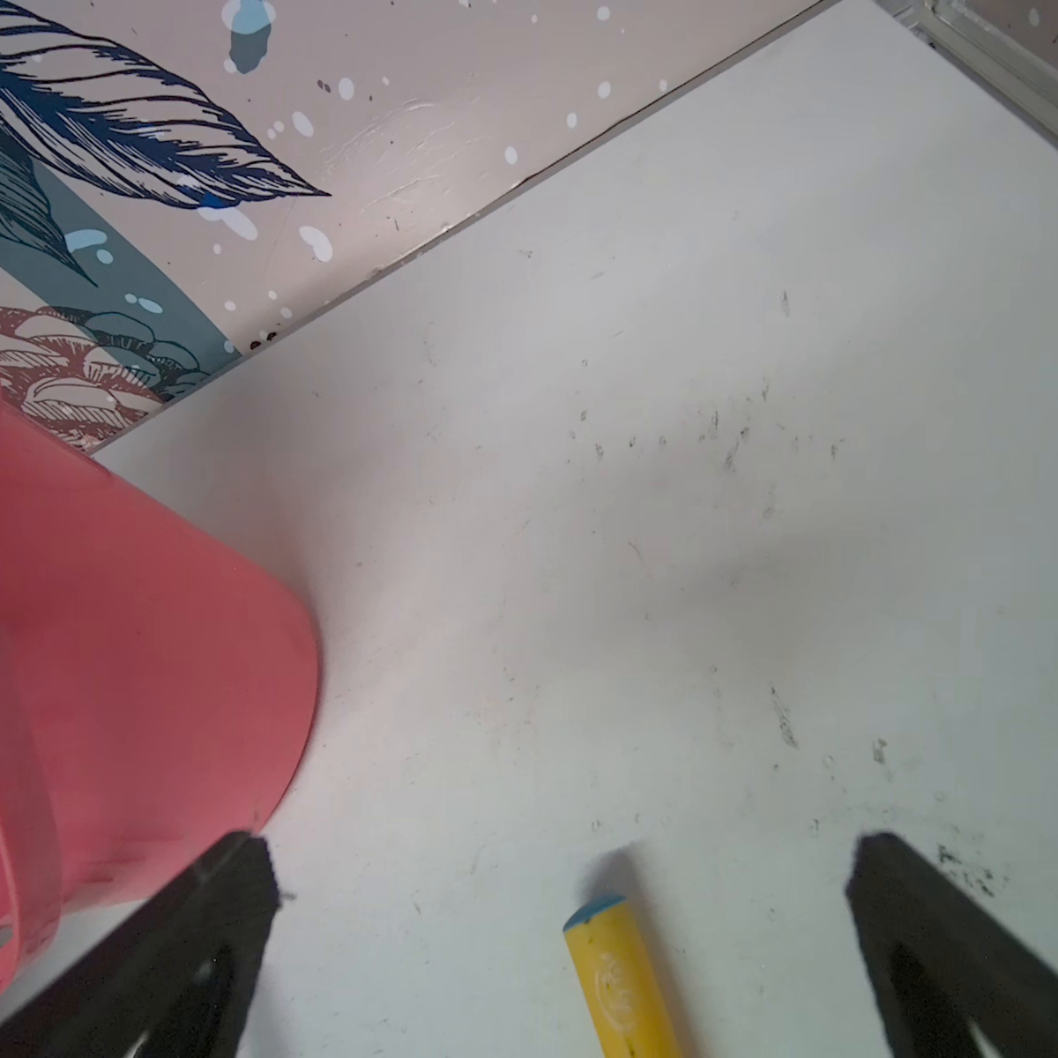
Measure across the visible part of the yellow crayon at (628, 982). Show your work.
Real size: about 2.5 cm
Endpoints: (585, 997), (655, 974)
Size in pixels = sqrt((655 - 585)^2 + (997 - 974)^2) = 74 px
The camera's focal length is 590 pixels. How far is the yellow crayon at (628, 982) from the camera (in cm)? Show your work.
Depth = focal length * real size / size in pixels = 590 * 2.5 / 74 = 19.9 cm
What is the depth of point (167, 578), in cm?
23.2
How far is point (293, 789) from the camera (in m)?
0.30
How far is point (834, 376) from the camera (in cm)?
28.1
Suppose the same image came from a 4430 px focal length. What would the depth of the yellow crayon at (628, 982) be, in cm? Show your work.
Depth = focal length * real size / size in pixels = 4430 * 2.5 / 74 = 149.7 cm
